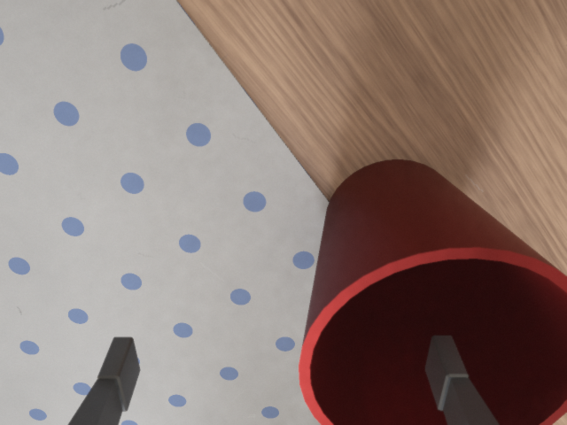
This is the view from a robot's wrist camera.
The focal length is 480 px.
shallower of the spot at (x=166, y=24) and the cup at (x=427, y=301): spot at (x=166, y=24)
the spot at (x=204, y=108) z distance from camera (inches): 7.0
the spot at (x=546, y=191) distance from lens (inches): 7.6
